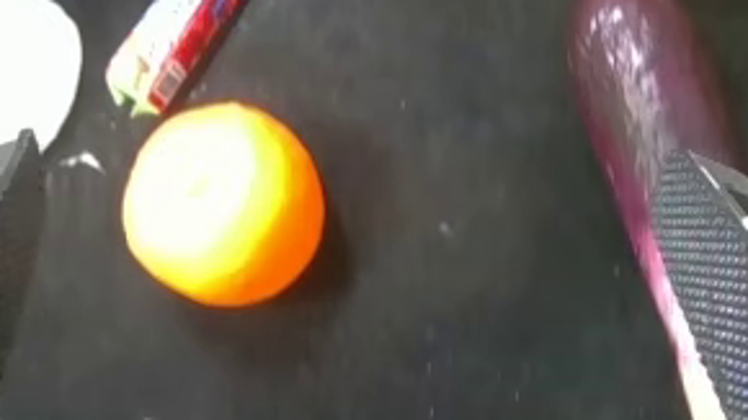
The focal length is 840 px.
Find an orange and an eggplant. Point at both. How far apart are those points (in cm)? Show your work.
Orange: at (225, 202), depth: about 29.2 cm
Eggplant: at (643, 70), depth: about 26.1 cm
Difference in the image plane: about 13.9 cm
Depth difference = 29.2 - 26.1 = 3.1 cm
Distance = sqrt(difference in the image plane^2 + depth difference^2) = sqrt(13.9^2 + 3.1^2) = 14.2 cm
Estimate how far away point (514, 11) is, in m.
0.32
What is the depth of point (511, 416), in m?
0.28
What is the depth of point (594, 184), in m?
0.29
